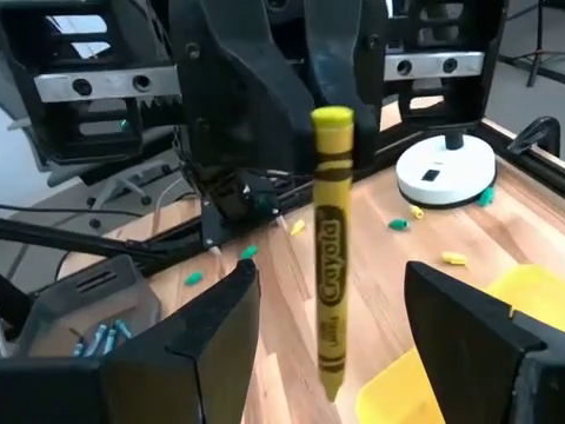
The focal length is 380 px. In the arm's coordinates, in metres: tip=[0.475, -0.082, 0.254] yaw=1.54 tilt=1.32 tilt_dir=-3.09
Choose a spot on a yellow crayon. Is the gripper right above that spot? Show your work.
Yellow crayon: pixel (330, 246)
Going straight down, the gripper lands at: (339, 276)
Gap right in the picture ≈ 0.002 m
Gap up in the picture ≈ -0.006 m (measured parallel to the ground, though from here the point appears above the landing spot)
Picture right, in the arm's axes = (cos(yaw), sin(yaw)) = (cos(1.54), sin(1.54)) = (0.031, 1.000)
Picture up, in the arm's axes = (-sin(yaw), cos(yaw)) = (-1.000, 0.031)
Move = gap right × picture right + gap up × picture up = 0.002 × (0.031, 1.000) + (-0.006) × (-1.000, 0.031) = (0.006, 0.002) m
Target = tip + move = (0.475, -0.082) + (0.006, 0.002) = (0.481, -0.080) m
Distance to move = √(0.006² + 0.002²) = 0.006 m
Lined up (within 0.02 m)? 0.006 < 0.02, so yes
